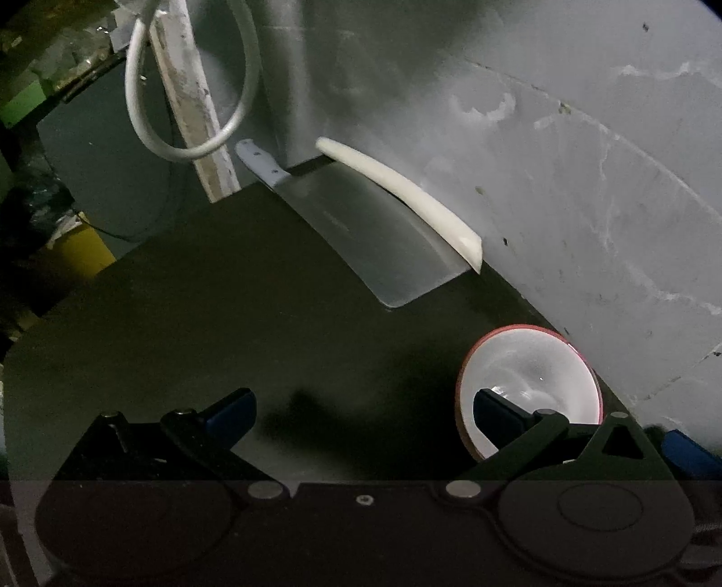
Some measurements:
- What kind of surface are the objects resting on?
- A dark, flat countertop
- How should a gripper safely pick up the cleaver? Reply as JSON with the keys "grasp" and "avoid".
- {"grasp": "hold it firmly by the handle", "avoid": "touching the sharp edge of the blade"}
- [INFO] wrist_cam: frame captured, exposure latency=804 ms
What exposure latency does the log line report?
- The log line reports an exposure latency of 804 ms.
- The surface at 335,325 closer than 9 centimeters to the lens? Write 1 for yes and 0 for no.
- 0
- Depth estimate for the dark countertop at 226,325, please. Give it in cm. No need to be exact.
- about 23 centimeters
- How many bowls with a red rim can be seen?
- Just one
